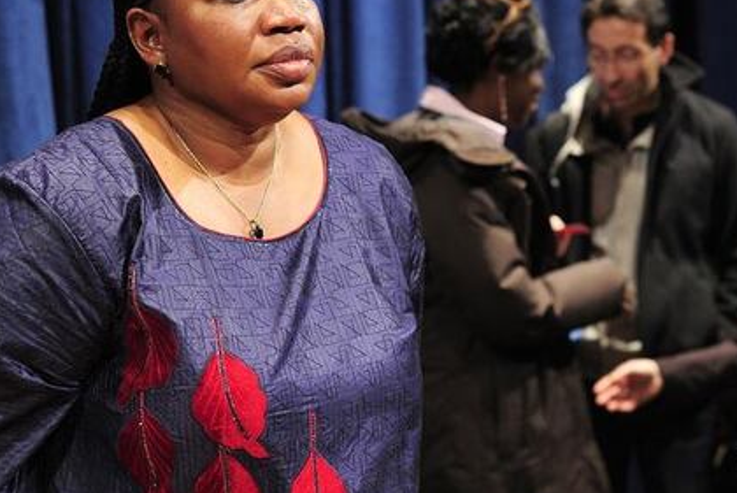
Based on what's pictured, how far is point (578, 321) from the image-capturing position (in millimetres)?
2762

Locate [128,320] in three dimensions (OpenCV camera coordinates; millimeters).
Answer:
(-245, 75, 1518)

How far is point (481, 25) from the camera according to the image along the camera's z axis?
2.79 metres

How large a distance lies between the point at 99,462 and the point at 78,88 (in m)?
1.53

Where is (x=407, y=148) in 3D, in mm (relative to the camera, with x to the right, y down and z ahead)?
(70, -174, 2665)

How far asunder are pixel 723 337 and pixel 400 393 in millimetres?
1734

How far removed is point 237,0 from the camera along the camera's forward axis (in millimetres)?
1607

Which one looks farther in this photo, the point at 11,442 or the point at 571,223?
the point at 571,223

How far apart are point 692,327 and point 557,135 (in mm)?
557

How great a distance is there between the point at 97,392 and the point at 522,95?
1.47m

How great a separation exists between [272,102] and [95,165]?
0.20 meters

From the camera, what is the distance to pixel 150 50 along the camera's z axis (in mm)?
1640

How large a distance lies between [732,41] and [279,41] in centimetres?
317

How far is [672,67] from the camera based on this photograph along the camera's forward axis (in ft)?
11.3

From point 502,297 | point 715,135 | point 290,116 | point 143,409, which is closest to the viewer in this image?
point 143,409

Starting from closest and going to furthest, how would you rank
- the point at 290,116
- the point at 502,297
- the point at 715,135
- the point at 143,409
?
the point at 143,409 → the point at 290,116 → the point at 502,297 → the point at 715,135

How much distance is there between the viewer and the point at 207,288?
1.54 meters

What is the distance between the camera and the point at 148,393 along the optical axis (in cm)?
151

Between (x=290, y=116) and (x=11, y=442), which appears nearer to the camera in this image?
(x=11, y=442)

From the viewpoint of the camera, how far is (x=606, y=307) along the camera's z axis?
2.81 m

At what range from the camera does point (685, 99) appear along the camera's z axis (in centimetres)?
330

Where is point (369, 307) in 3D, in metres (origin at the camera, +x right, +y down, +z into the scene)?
(0.00, 0.07, 1.65)

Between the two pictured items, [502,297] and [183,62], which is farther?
[502,297]
